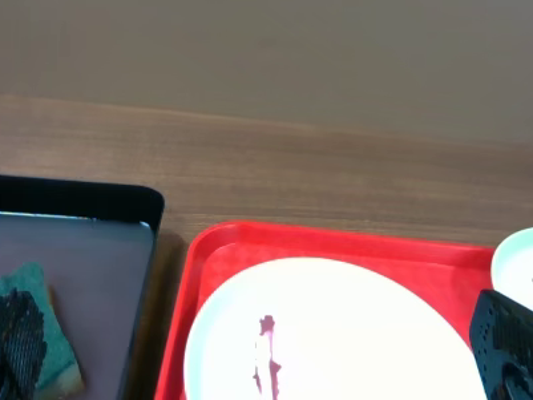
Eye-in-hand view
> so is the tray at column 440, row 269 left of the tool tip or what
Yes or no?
no
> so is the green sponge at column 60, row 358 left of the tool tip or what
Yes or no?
yes
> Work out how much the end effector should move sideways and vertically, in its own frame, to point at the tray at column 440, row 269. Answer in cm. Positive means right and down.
(16.3, 18.0)
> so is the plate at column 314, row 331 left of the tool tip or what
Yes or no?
no
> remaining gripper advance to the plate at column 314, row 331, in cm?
14.8
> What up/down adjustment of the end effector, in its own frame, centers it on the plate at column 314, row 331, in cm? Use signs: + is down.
16.7
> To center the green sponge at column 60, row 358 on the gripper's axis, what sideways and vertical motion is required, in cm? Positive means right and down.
(-10.8, 13.0)
